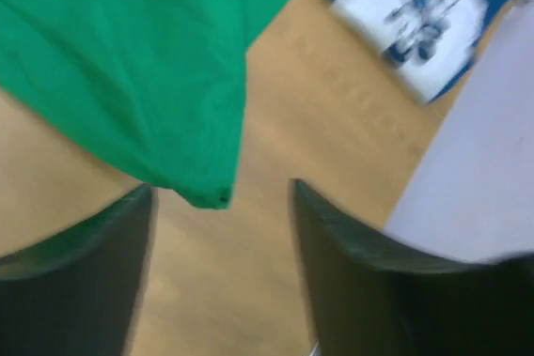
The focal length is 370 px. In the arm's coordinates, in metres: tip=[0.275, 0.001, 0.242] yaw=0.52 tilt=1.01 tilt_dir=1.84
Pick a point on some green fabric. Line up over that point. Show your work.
Green fabric: at (115, 20)
Going straight down, the gripper lands at: (148, 180)
Error right in the picture ≈ -0.032 m
Error up in the picture ≈ 0.147 m
Picture right, in the arm's axes = (cos(yaw), sin(yaw)) = (cos(0.52), sin(0.52)) = (0.868, 0.497)
Picture up, in the arm's axes = (-sin(yaw), cos(yaw)) = (-0.497, 0.868)
Move = error right × picture right + error up × picture up = -0.032 × (0.868, 0.497) + 0.147 × (-0.497, 0.868) = (-0.101, 0.112) m
Goal = tip + move = (0.275, 0.001) + (-0.101, 0.112) = (0.174, 0.113) m
Length of the move = √((-0.101)² + 0.112²) = 0.151 m
Lined up before moving (within 0.02 m)? 0.151 ≥ 0.02, so no
